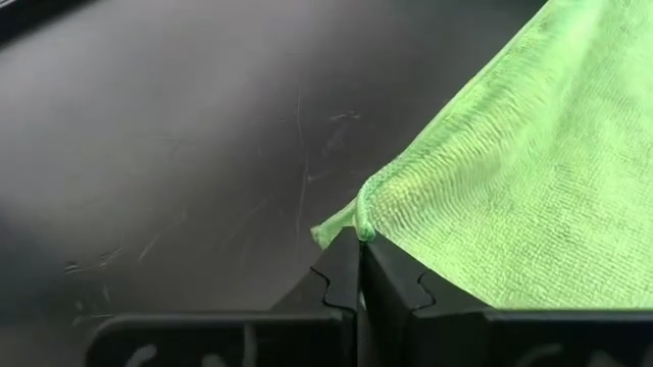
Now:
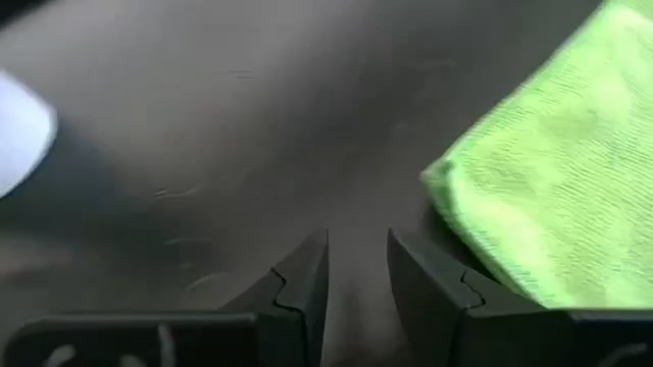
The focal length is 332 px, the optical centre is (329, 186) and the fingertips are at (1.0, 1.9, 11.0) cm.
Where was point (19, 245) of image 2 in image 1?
out of view
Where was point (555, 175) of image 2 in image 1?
[448, 222]
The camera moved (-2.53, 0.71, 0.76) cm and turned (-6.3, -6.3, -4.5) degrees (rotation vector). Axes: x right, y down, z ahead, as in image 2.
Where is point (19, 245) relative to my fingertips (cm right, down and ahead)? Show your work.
Match in image 1: out of view, so can't triangulate
Depth by eye ≈ 18.8 cm
Right of the camera ≈ -17.8 cm
Down from the camera ≈ 3.4 cm
From the fingertips = (right, down, depth) - fingertips = (-17.8, 3.4, 18.8) - (1.0, 1.9, 11.0) = (-18.8, 1.5, 7.8) cm
Between the fingers? no
